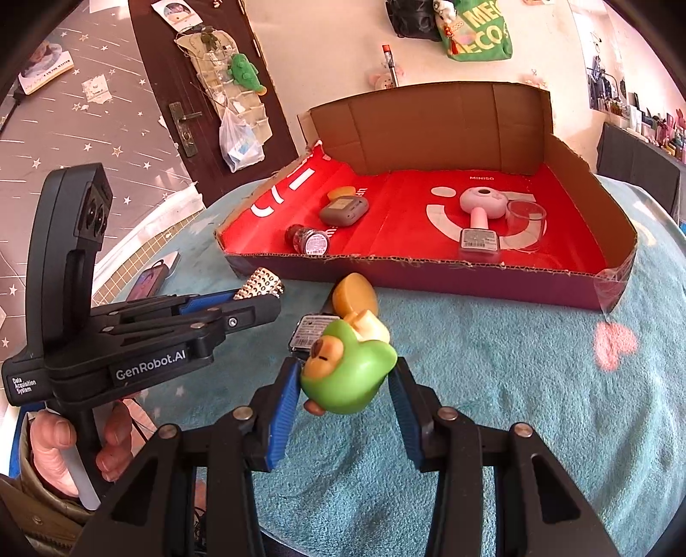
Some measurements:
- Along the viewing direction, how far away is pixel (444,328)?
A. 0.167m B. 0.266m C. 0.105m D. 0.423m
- A
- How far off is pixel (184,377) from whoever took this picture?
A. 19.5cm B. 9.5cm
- A
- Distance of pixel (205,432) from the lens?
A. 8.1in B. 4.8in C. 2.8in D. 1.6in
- C
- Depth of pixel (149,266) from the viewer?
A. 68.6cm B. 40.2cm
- B
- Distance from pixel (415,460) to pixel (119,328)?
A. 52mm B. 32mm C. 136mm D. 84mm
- C
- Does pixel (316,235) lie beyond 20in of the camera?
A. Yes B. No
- B
